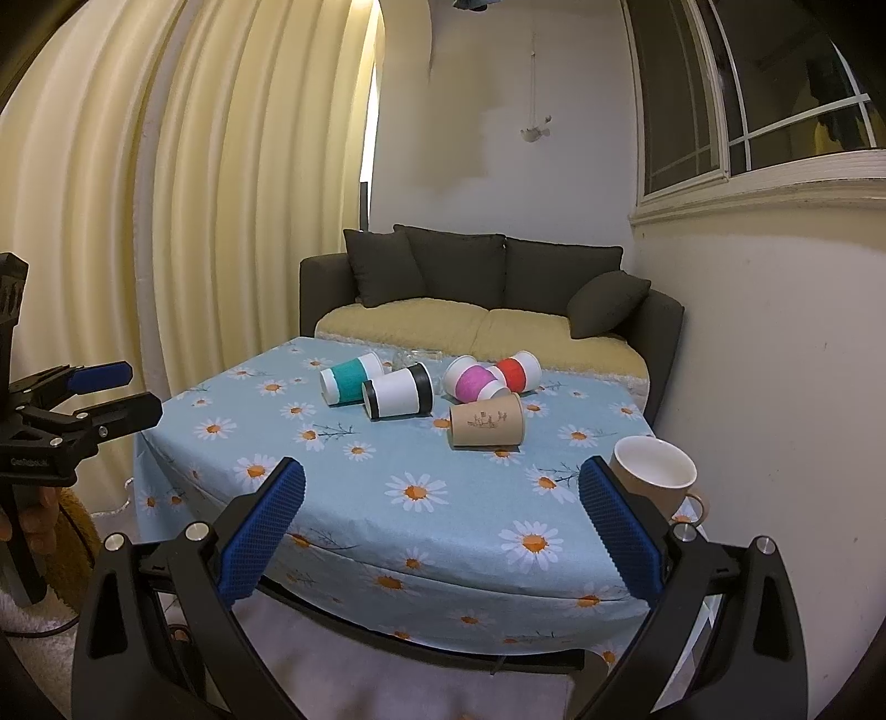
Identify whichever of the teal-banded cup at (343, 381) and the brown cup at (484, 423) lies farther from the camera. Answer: teal-banded cup
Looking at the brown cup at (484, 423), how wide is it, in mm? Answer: 58
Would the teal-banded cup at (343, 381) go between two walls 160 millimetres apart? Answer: yes
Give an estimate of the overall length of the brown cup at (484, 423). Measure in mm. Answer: 90
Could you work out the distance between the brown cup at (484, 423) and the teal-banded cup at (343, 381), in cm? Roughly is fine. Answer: 22
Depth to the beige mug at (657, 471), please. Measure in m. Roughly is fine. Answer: 0.29
